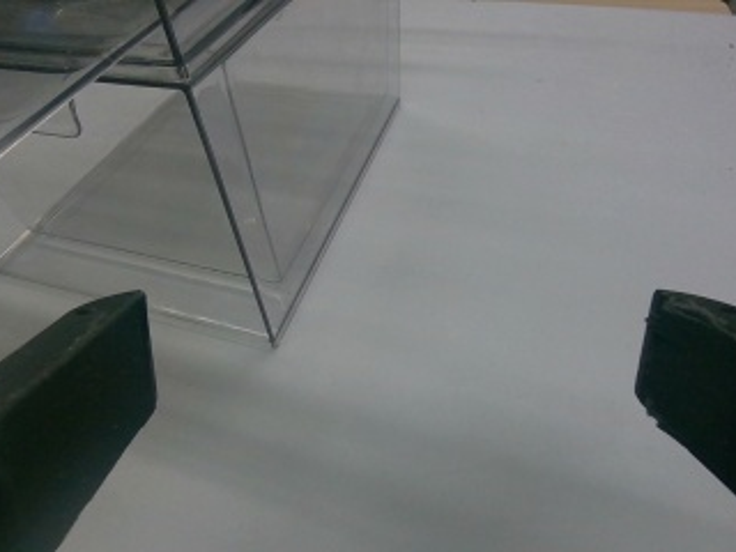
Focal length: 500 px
Question: Give me the range from the camera to point column 146, row 54.
1. 0.255 m
2. 0.055 m
3. 0.118 m
Answer: 3. 0.118 m

Question: Please compute the straight-line distance between point column 330, row 79 and point column 286, row 215.
1. 0.145 m
2. 0.067 m
Answer: 2. 0.067 m

Question: Assess if point column 330, row 79 is at a larger distance from the camera than point column 146, row 364.
1. Yes
2. No
Answer: 1. Yes

Question: How far apart, point to point, are point column 93, row 233 and point column 155, row 442?
1. 0.089 m
2. 0.127 m
3. 0.043 m
4. 0.062 m
Answer: 2. 0.127 m

Question: Please estimate how far point column 146, row 364 lies from point column 424, row 194.
1. 0.198 m
2. 0.105 m
Answer: 1. 0.198 m

Question: Is point column 155, row 442 nearer the camera than point column 424, row 194, or is it the reverse?
1. point column 424, row 194
2. point column 155, row 442
Answer: 2. point column 155, row 442

